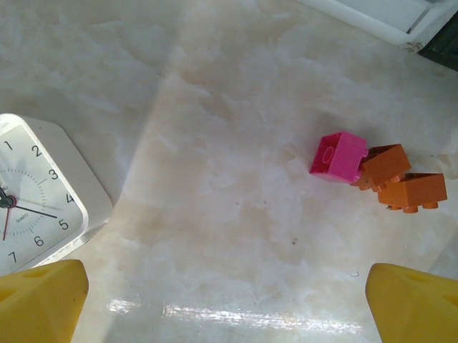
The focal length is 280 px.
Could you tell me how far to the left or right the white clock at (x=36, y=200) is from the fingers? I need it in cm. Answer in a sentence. Compared with the fingertips, the white clock at (x=36, y=200) sits off to the side by 11.7 cm left.
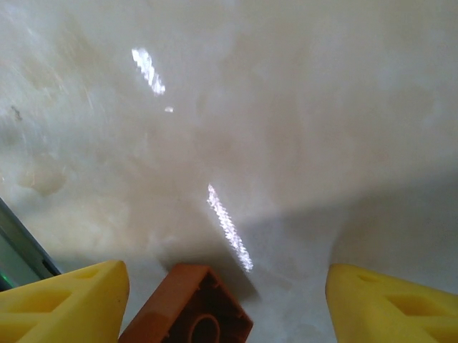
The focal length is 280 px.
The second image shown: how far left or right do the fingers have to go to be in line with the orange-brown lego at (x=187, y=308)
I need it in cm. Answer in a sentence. Laterally, the orange-brown lego at (x=187, y=308) lies away from the gripper tips by 1.1 cm left.
